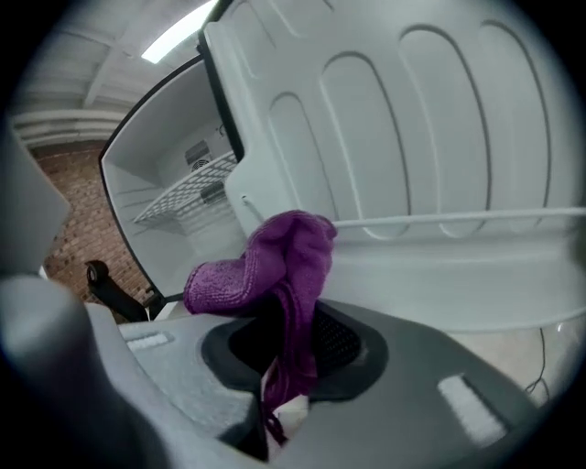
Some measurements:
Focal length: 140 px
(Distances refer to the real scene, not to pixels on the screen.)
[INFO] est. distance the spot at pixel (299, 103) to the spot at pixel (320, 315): 15 centimetres
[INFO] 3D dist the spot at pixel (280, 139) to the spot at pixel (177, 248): 48 centimetres
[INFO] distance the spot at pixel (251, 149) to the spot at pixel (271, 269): 10 centimetres
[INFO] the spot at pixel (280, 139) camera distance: 10 centimetres
